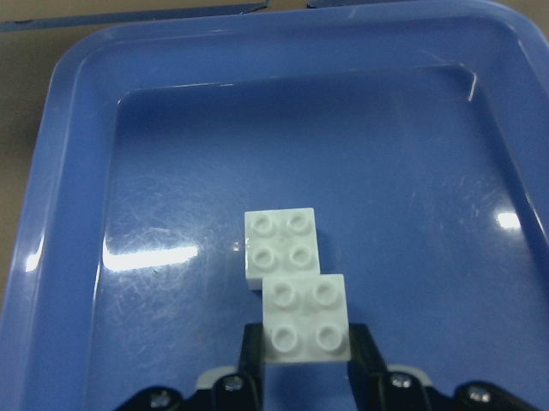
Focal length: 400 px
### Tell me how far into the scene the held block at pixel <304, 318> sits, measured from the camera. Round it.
15 cm

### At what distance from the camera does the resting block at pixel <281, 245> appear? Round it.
17 cm

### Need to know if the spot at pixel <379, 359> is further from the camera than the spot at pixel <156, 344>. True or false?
false

